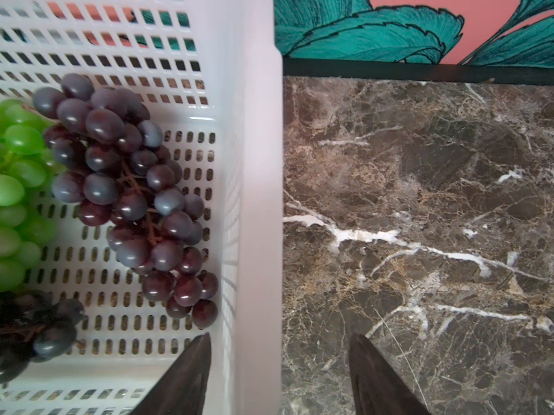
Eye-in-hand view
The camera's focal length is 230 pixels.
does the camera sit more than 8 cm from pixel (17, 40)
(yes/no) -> Yes
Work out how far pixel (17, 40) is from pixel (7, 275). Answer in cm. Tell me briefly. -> Best guess: 13.3 cm.
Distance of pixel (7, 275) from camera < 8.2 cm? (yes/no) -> No
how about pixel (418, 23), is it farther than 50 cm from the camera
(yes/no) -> No
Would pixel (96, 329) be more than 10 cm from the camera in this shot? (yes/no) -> Yes
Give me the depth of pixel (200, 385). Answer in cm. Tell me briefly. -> It's about 8.2 cm away.
